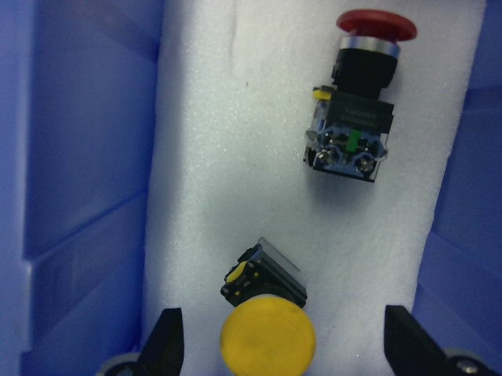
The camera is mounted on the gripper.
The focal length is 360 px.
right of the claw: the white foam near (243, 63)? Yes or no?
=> no
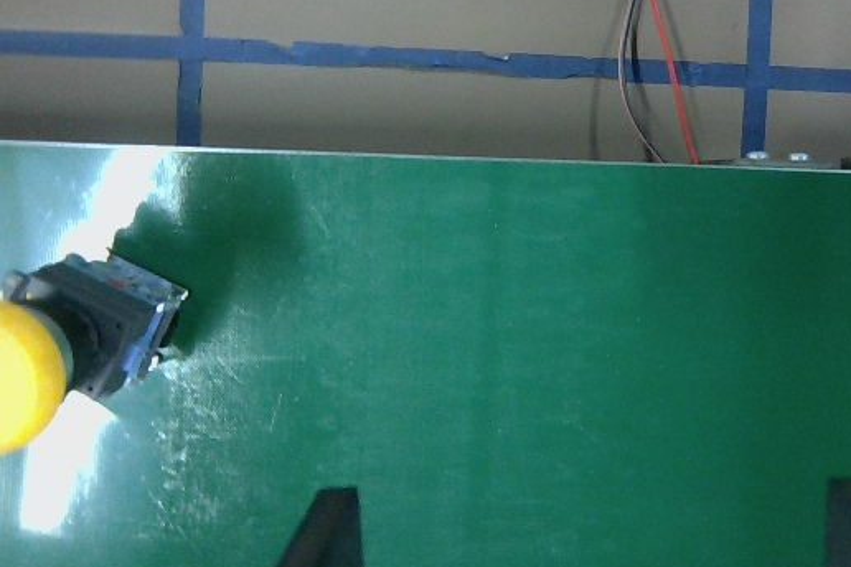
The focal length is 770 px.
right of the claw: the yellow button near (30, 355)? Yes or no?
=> no
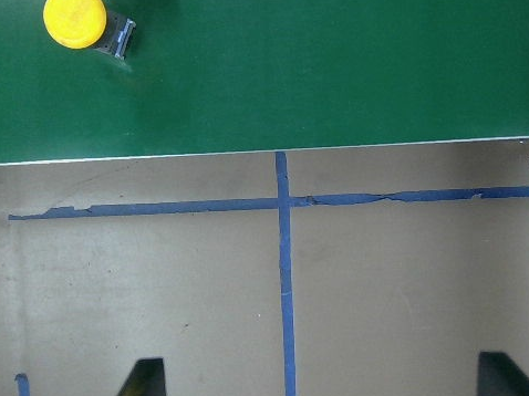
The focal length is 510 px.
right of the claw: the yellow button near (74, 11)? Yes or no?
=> no
